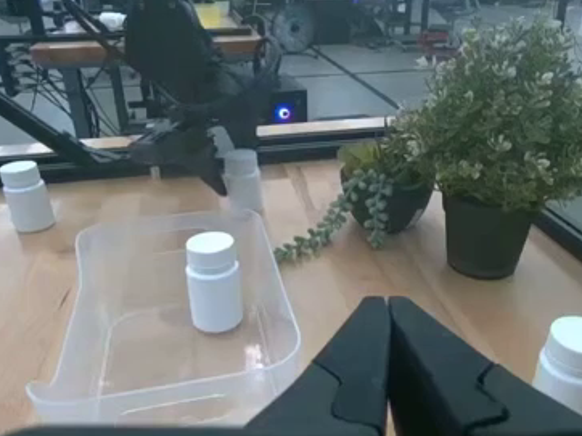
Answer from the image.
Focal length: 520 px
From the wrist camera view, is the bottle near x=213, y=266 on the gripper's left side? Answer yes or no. Yes.
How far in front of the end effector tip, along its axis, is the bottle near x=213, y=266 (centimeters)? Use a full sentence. The remaining forward travel before the fingers are even with the bottle near x=213, y=266 is 25.0 cm.
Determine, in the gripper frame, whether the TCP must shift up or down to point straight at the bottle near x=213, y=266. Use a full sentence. To aim directly at the bottle near x=213, y=266, the end effector must shift, in its own frame, down.
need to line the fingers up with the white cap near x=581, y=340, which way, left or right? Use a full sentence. Aligning the TCP with the white cap near x=581, y=340 requires a shift to the right.
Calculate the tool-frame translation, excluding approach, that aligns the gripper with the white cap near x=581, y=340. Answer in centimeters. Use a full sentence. Aligning the claw with the white cap near x=581, y=340 in the gripper's frame takes 13.1 cm right and 9.9 cm down.
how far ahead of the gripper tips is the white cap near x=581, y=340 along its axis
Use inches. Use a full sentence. Ignoring sideways offset, the white cap near x=581, y=340 is ahead of the fingertips along the tool axis by 6.2 in.
